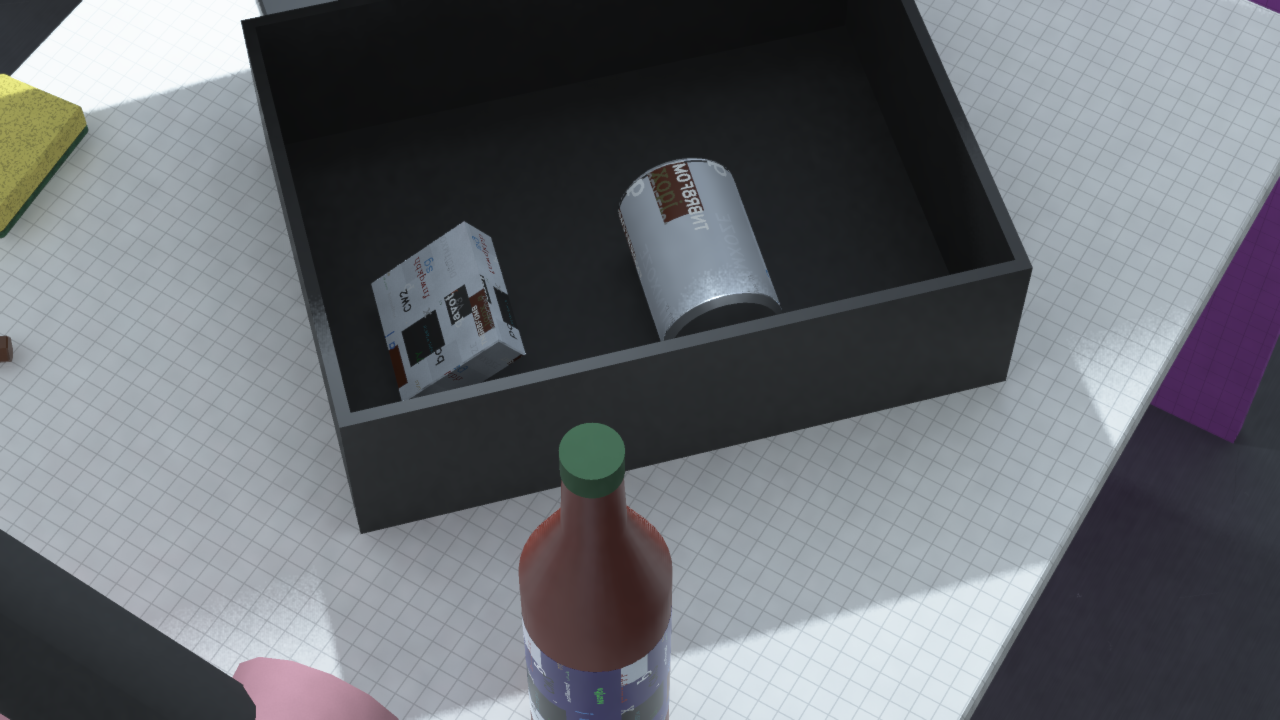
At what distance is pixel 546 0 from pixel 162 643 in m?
0.571

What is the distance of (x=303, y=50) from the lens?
4.899 feet

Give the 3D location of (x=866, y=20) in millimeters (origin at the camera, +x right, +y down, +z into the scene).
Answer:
(147, -220, 1563)

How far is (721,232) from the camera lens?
143.0 cm

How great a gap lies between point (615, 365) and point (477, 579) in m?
0.160

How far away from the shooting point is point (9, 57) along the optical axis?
2.616 meters

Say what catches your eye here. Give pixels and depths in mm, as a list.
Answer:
- can (695, 249): 1422 mm

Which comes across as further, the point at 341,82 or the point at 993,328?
the point at 341,82

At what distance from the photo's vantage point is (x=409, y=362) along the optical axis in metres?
1.438

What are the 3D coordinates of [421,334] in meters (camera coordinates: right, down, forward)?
(-0.130, -0.015, 1.440)

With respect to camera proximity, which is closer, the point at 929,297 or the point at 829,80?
the point at 929,297

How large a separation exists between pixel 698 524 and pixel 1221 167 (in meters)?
0.430

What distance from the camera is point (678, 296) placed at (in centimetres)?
141.4

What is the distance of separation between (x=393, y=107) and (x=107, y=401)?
10.57 inches

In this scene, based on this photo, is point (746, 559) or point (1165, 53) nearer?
point (746, 559)

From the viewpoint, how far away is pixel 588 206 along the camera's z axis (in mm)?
1536

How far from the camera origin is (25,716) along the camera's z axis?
1.076 metres

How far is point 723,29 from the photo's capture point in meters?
1.587
